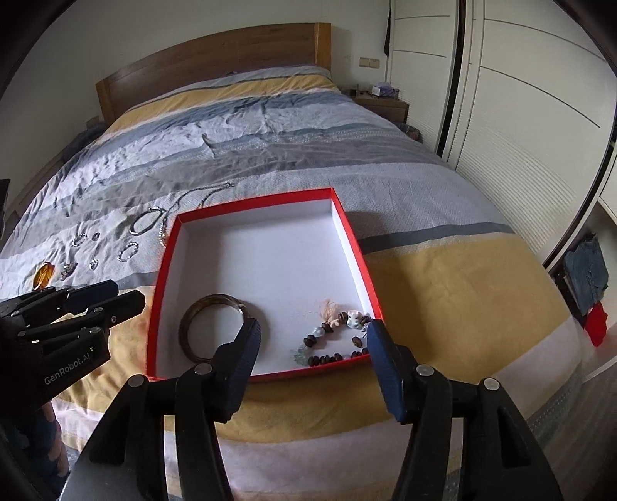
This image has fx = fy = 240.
**What is the depth value of the striped bed cover at column 444, row 278? Report lengths in cm.**
23.6 centimetres

**What is the depth value of pixel column 442, row 108? Report lengths in cm.**
102.0 centimetres

**What is the depth value of pixel column 246, row 83? Report lengths in cm.**
104.3 centimetres

**What is the depth value of pixel column 403, row 387? Report lengths in cm.**
6.7 centimetres

**What is the depth value of pixel column 382, row 223? Report lengths in cm.**
29.6 centimetres

**What is the depth value of pixel column 319, row 301? Report lengths in cm.**
23.2 centimetres

**How far does the camera sit from pixel column 324, row 392? Report lengths in cm.**
17.1 centimetres

